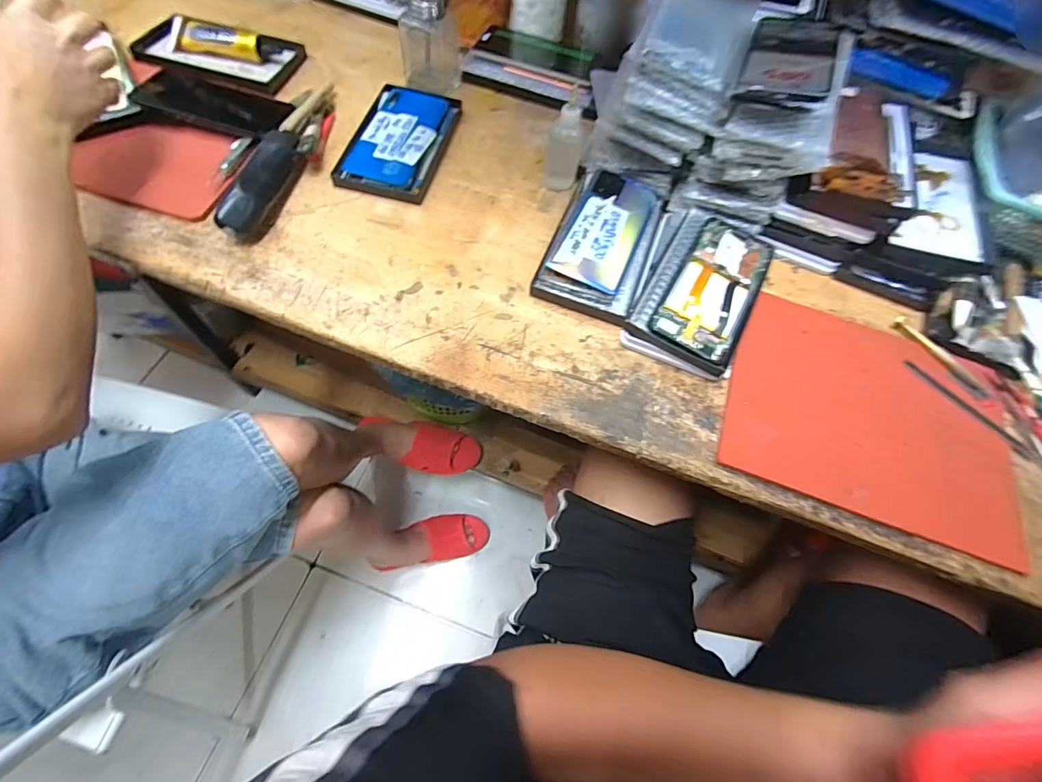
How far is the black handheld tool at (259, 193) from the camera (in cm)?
47.5
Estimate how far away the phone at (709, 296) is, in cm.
45.0
